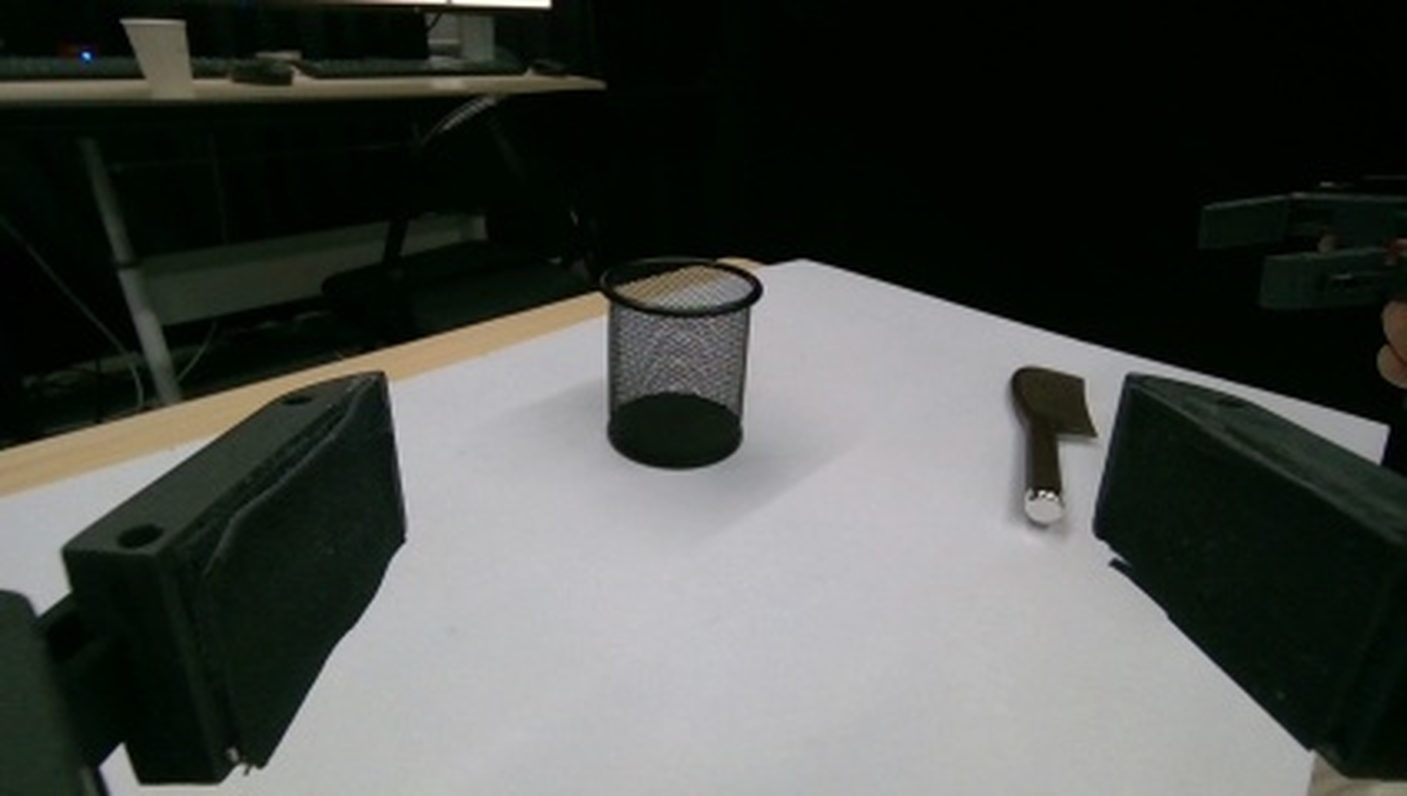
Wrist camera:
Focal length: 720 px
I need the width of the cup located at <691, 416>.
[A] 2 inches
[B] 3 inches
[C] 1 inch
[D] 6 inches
B

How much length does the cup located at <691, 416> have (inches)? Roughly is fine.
5 inches

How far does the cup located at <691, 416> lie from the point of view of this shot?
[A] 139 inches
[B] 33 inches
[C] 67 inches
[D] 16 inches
D

